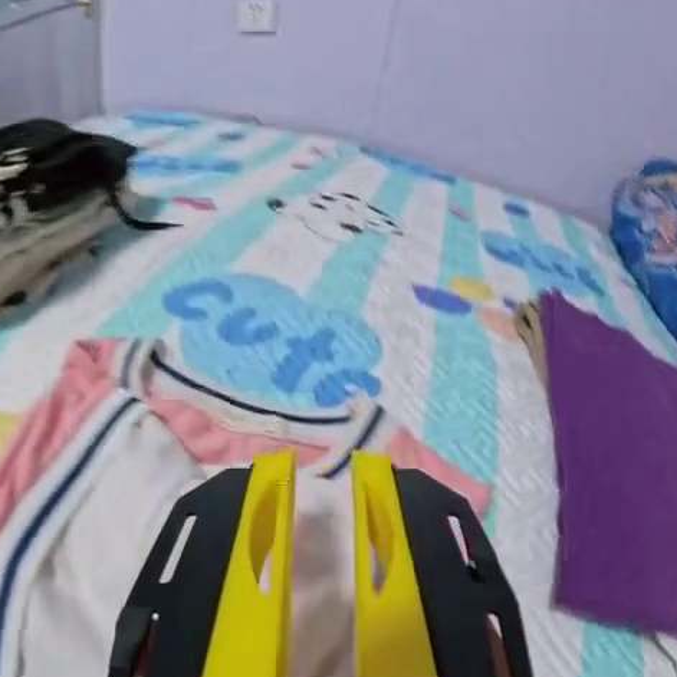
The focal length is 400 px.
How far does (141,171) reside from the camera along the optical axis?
60.1 centimetres

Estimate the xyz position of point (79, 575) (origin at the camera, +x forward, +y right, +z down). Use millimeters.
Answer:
(143, -124, 103)

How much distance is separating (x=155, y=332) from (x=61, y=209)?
6.29 inches

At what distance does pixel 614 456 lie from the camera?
0.740 feet

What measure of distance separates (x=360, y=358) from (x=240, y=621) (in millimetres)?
254

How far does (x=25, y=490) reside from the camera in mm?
169

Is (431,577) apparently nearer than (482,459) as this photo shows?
Yes

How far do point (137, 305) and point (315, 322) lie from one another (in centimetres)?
14.5

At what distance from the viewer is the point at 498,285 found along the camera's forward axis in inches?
18.59

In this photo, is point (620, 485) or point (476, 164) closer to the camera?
point (620, 485)

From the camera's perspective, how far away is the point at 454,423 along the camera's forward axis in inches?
10.59

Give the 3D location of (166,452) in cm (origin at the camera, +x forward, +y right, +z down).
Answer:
(20.8, -9.7, 6.0)

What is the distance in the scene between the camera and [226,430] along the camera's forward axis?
0.744 feet

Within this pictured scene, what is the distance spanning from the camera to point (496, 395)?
30.1 cm

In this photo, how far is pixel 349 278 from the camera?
0.405 m

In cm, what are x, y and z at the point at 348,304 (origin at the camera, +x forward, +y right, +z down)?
(36.6, 0.9, -3.1)

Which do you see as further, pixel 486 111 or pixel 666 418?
pixel 486 111

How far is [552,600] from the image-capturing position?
175 mm

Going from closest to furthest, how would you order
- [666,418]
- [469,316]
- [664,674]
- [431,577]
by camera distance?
1. [431,577]
2. [664,674]
3. [666,418]
4. [469,316]

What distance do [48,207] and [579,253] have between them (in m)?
0.773

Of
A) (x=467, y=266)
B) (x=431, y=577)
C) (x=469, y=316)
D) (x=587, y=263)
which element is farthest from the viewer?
(x=587, y=263)

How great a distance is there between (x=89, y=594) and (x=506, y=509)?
0.766 feet

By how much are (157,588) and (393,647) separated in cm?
4.7
